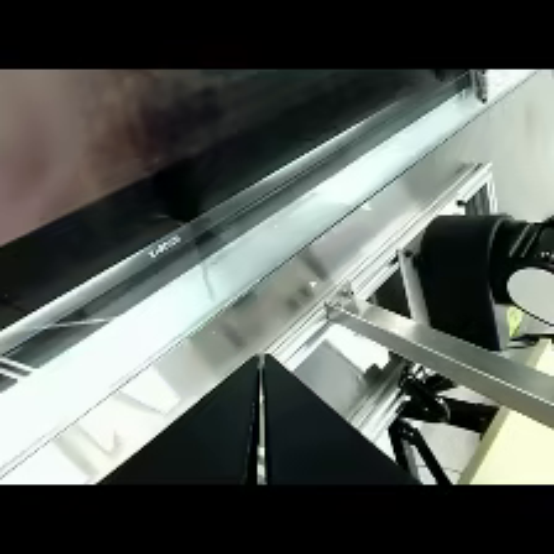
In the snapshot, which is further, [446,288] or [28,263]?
[446,288]

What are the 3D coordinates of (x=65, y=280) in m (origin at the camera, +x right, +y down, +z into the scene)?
(-0.118, -0.003, 0.365)

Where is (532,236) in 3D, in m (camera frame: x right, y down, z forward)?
(0.254, -0.046, 0.549)

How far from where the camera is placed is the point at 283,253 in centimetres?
48.0

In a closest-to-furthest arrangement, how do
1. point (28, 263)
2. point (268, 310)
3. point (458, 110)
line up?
1. point (28, 263)
2. point (268, 310)
3. point (458, 110)

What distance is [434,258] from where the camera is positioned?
0.599 m

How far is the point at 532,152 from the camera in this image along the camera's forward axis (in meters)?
0.890

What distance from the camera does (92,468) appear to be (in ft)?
1.194

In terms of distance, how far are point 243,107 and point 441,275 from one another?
0.269 meters

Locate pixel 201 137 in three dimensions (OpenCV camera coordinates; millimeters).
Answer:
(-42, -110, 436)

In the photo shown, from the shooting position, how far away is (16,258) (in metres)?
0.342

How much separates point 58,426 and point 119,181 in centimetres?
15.8

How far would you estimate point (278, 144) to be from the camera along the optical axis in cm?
49.8

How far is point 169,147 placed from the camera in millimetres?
415

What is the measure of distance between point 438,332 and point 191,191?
0.209 metres

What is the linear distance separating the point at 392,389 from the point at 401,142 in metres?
0.253

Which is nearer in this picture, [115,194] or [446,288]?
[115,194]

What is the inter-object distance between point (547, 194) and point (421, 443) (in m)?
0.533

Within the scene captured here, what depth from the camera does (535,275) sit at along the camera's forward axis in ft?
1.763

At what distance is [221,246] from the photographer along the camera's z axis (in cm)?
43.9

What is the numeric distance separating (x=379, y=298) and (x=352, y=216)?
91mm

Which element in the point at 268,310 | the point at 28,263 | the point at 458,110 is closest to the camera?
the point at 28,263
